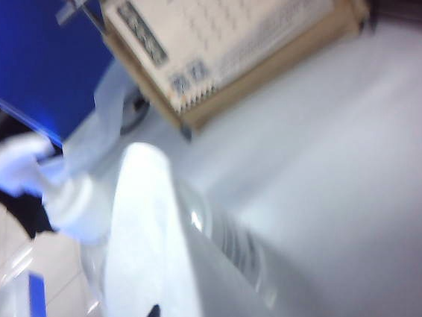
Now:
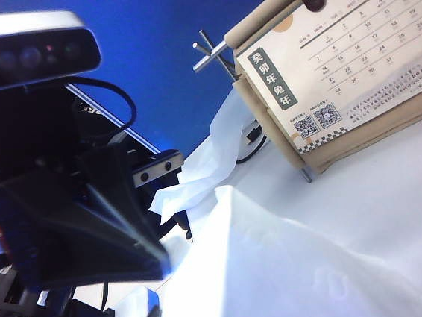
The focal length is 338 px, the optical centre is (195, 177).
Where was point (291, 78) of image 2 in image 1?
[162, 34]
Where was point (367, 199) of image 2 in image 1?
[238, 153]
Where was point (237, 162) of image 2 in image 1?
[122, 131]
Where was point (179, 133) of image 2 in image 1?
[59, 106]
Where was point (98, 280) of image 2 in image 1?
moved
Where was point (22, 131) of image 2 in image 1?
out of view
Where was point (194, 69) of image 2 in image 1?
[60, 24]
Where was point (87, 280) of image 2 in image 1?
moved
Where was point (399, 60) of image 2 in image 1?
[257, 16]
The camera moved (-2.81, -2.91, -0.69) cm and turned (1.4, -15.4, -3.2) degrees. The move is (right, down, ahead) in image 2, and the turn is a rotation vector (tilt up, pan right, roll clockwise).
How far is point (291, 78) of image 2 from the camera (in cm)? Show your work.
Same point in image 1: (162, 34)
Lens distortion: small
With the camera's turn undone = (162, 34) rotated by (-1.4, 15.4, 3.2) degrees = (261, 43)
Disparity in y = 43 - 78 = -35 px
Pixels from centre = 43 - 177 = -134 px
Depth = (focal length * move down - pixels from centre * move ahead) / disparity = (338 * (-2.91) - (-134) * (-0.69)) / (-35) = (-983.58 - 92.46) / (-35) = -1076.04 / (-35) = 30.7 cm
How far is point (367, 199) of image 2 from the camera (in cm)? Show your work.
Same point in image 1: (238, 153)
Lens distortion: small
With the camera's turn undone = (238, 153) rotated by (-1.4, 15.4, 3.2) degrees = (337, 165)
Disparity in y = 165 - 199 = -34 px
Pixels from centre = 165 - 177 = -12 px
Depth = (focal length * move down - pixels from centre * move ahead) / disparity = (338 * (-2.91) - (-12) * (-0.69)) / (-34) = (-983.58 - 8.28) / (-34) = -991.86 / (-34) = 29.2 cm
